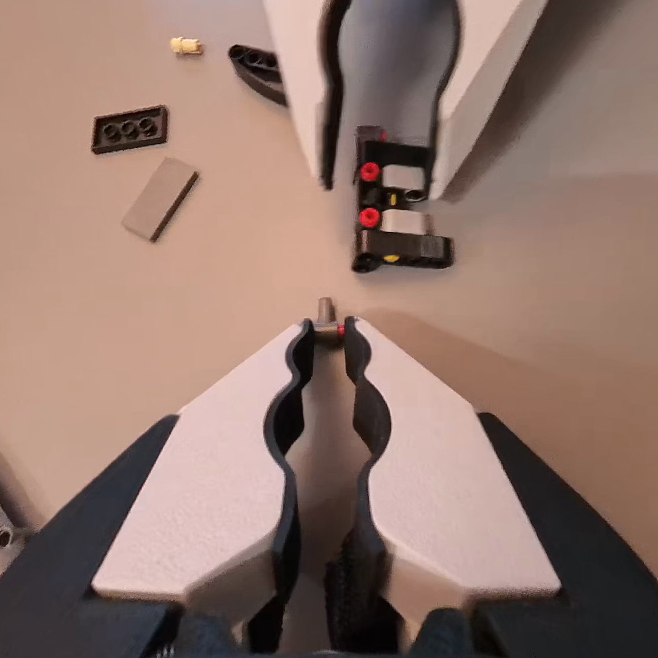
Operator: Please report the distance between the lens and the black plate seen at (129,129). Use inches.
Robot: Looks like 7.8 in.
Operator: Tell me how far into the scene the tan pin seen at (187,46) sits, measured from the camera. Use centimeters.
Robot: Around 20.0 cm.
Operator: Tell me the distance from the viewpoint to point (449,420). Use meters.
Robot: 0.091 m.
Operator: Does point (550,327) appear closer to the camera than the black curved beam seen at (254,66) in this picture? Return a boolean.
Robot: True
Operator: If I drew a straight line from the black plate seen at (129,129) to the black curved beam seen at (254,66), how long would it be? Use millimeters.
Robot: Approximately 58 mm.
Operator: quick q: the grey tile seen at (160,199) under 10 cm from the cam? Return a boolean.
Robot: False
